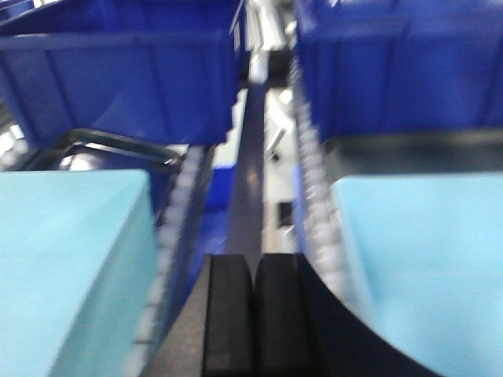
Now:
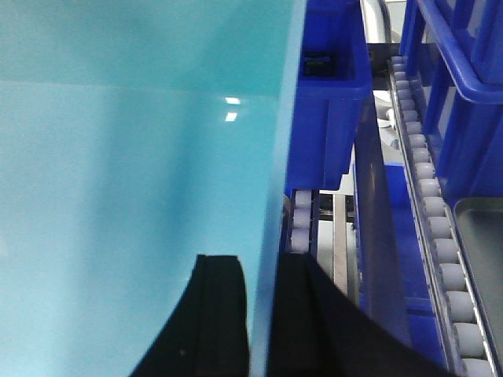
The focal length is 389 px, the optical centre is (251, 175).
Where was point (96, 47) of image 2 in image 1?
out of view
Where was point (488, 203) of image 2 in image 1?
[353, 141]
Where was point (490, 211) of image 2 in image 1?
[355, 147]
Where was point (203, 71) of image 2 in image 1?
out of view
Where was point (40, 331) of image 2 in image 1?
out of view
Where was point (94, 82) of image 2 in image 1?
out of view
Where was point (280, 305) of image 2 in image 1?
on the gripper
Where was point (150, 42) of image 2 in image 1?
out of view
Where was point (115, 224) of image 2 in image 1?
out of view
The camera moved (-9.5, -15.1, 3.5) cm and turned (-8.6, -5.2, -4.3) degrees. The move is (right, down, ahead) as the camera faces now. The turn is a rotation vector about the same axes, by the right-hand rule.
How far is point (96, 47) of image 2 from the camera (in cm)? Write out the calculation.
In image 1: out of view, so can't triangulate
Depth ≈ 22.8 cm
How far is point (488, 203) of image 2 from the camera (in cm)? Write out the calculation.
In image 1: (353, 141)
Lens distortion: small
With the camera's turn undone = (353, 141) rotated by (8.6, 5.2, 4.3) degrees = (399, 89)
Disparity in y = 89 - 203 = -114 px
Pixels from centre = 89 - 175 = -86 px
Depth = (focal length · move down - pixels from centre · move ahead) / disparity = (389 · (-15.1) - (-86) · 3.5) / (-114) = (-5873.9 - (-301)) / (-114) = -5572.9 / (-114) = 48.9 cm
